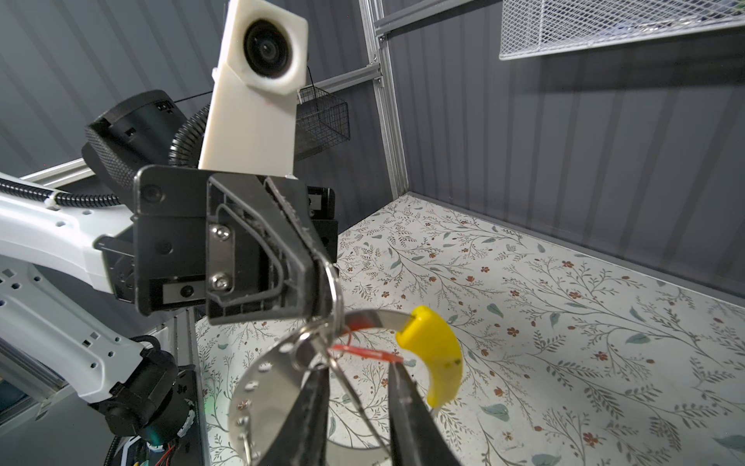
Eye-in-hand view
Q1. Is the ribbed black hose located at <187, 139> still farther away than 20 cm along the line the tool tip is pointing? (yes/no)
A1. no

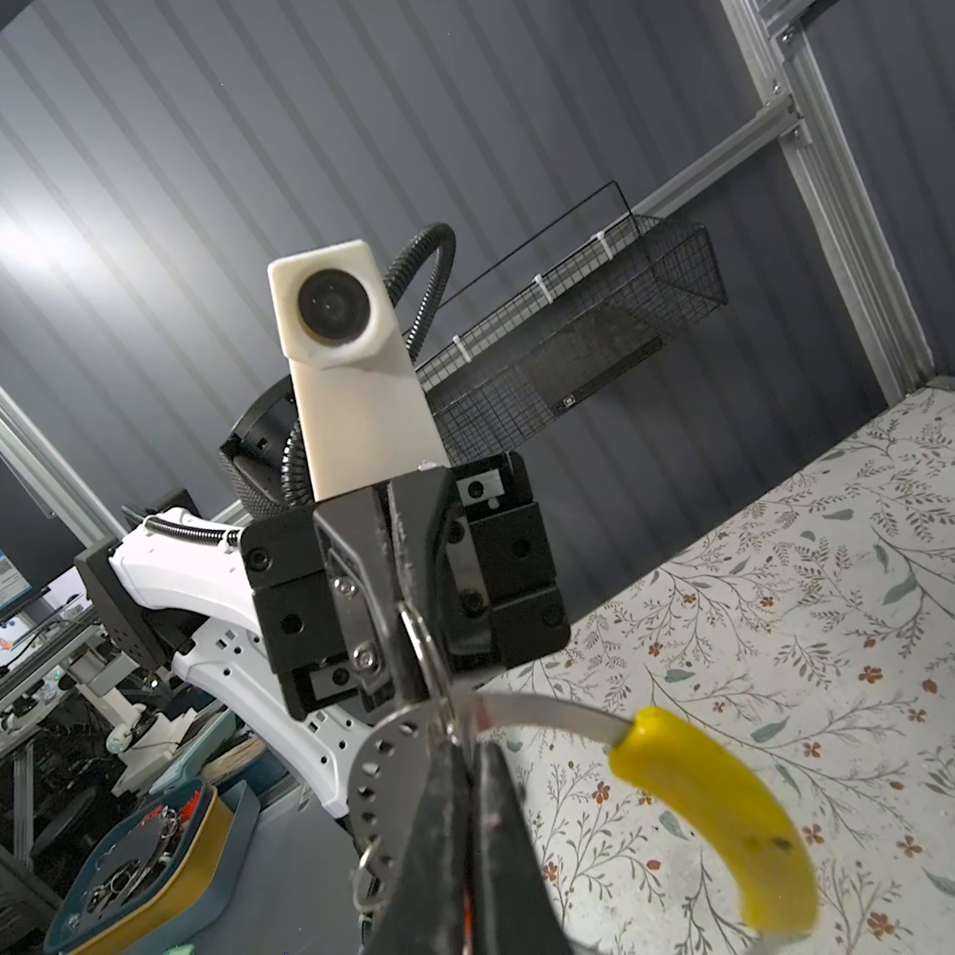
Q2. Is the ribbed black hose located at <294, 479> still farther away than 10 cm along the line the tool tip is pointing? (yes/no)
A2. yes

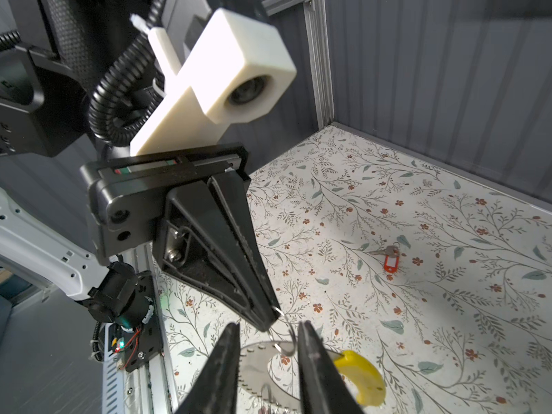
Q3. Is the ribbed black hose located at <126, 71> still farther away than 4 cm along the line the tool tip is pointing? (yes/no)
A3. yes

